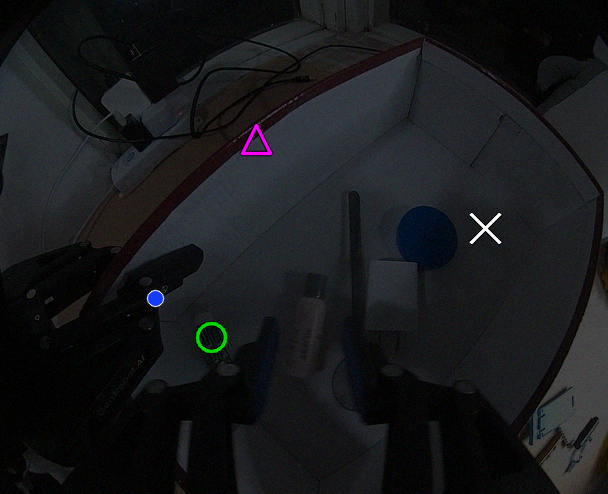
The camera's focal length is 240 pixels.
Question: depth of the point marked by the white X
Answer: roughly 17.3 centimeters

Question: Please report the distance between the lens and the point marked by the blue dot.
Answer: roughly 10.3 centimeters

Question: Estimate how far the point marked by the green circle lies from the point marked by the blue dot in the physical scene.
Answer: roughly 7.5 centimeters

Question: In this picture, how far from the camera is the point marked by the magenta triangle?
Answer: roughly 11.4 centimeters

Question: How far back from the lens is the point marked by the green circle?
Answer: roughly 16.5 centimeters

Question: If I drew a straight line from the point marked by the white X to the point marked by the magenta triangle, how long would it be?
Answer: roughly 19.6 centimeters

